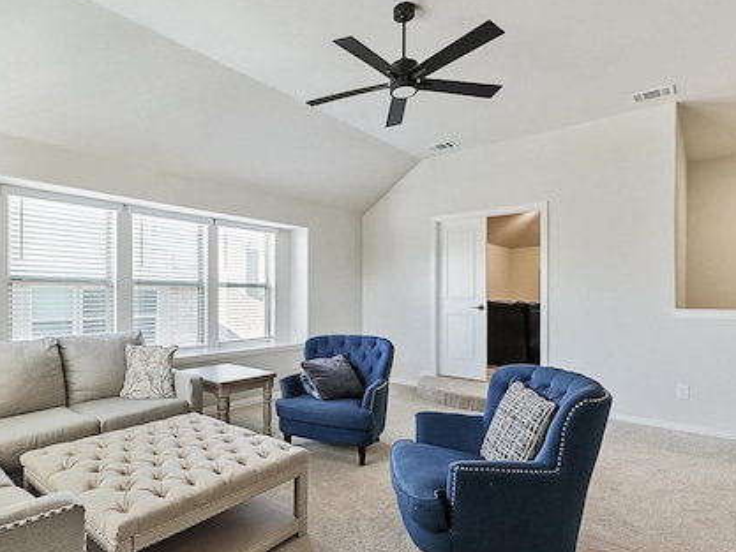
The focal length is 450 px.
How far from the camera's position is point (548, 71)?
389cm

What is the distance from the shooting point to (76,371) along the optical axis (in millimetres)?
2970

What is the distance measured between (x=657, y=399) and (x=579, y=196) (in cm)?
208

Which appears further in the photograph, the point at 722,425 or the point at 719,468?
the point at 722,425

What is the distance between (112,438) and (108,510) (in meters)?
0.81

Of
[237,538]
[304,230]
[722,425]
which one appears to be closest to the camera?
[237,538]

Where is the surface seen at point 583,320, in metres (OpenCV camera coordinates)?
(2.13, 0.47, 5.09)

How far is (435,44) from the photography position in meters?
3.30

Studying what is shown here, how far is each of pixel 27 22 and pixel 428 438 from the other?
3.34m

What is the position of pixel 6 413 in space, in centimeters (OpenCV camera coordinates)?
(-230, 88, 249)

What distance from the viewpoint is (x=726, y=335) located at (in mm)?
4500

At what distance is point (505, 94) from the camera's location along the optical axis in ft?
14.0

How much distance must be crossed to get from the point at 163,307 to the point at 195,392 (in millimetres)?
1620

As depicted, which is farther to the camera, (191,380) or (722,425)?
(722,425)

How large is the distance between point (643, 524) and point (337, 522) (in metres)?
1.64

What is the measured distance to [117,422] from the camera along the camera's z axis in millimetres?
2686

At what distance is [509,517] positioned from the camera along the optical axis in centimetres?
188

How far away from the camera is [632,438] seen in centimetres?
430

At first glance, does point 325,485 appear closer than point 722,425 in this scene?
Yes

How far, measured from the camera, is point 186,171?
4270 millimetres

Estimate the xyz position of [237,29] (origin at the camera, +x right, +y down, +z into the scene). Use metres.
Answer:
(-0.89, -1.63, 2.92)

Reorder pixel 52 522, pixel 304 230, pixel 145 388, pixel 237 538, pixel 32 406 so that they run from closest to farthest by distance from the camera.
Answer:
pixel 52 522 → pixel 237 538 → pixel 32 406 → pixel 145 388 → pixel 304 230

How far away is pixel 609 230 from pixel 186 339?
4507 mm
